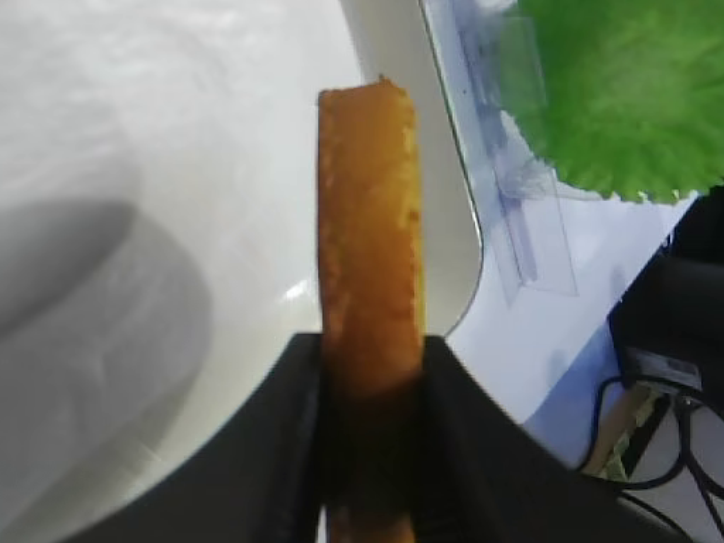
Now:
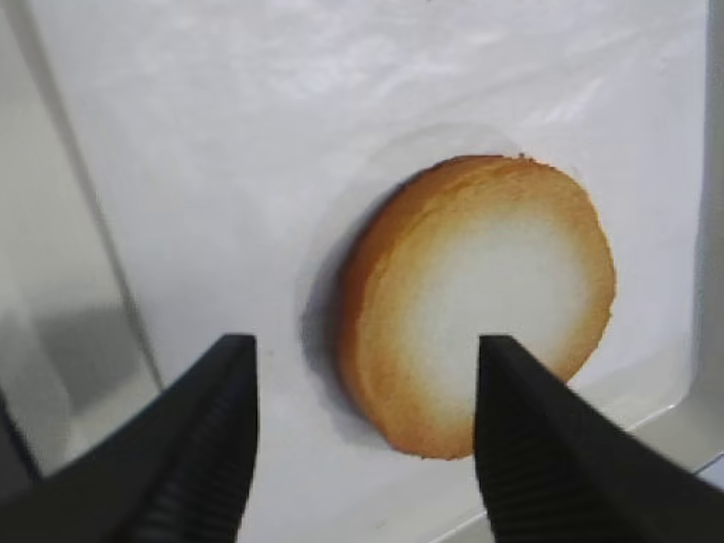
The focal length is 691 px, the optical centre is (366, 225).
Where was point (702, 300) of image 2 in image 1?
hidden
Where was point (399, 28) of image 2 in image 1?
out of view
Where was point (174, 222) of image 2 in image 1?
out of view
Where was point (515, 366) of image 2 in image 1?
on the gripper
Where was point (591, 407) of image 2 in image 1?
on the gripper
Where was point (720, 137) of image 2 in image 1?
out of view
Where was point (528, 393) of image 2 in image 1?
on the gripper
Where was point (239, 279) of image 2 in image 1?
out of view
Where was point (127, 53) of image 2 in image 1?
out of view
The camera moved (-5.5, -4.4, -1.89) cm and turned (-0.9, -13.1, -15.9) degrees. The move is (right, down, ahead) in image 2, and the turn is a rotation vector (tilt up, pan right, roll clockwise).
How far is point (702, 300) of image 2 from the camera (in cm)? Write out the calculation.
In image 1: hidden, so can't triangulate
Estimated depth ≈ 28.5 cm
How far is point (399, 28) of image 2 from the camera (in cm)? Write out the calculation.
In image 1: out of view, so can't triangulate
Estimated depth ≈ 18.3 cm
